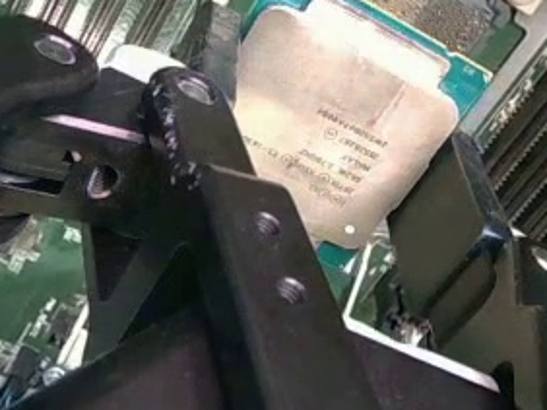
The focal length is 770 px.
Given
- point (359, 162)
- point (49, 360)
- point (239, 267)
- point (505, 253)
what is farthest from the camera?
point (49, 360)

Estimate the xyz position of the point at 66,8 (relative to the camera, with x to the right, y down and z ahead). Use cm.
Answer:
(-5.0, -4.7, 18.1)

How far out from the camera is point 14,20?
0.339ft

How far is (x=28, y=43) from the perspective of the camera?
101 millimetres

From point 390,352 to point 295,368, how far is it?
23mm

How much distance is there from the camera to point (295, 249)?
0.085 metres

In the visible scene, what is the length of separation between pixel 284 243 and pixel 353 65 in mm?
59

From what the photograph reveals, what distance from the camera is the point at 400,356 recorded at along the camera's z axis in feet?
0.296

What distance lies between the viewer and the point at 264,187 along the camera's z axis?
0.093 m

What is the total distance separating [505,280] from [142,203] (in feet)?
0.179

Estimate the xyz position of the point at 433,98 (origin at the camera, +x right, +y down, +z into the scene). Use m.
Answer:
(0.029, -0.019, 0.138)

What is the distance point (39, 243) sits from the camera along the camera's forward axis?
0.218 m

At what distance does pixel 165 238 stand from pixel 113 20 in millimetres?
105

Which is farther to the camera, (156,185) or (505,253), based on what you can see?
(505,253)

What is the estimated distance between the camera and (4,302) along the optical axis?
228mm

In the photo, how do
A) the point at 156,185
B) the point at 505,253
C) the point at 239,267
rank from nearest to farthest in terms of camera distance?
the point at 239,267
the point at 156,185
the point at 505,253

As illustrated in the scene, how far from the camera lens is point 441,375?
9.1 cm

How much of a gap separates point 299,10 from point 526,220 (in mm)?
110

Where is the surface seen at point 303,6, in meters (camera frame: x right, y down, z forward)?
(0.005, -0.034, 0.131)

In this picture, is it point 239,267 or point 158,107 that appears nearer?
point 239,267

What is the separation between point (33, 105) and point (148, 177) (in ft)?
0.060

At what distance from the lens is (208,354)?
0.249ft

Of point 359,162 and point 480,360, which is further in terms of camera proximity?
point 359,162
